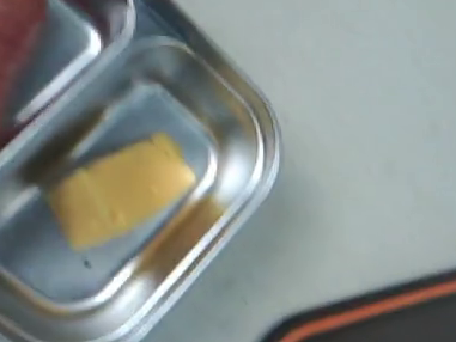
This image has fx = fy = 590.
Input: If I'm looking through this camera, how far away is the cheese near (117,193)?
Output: 27.3 centimetres
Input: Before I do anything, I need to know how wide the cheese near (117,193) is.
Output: 3.4 centimetres
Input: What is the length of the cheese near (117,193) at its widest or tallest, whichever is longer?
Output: 6.5 centimetres
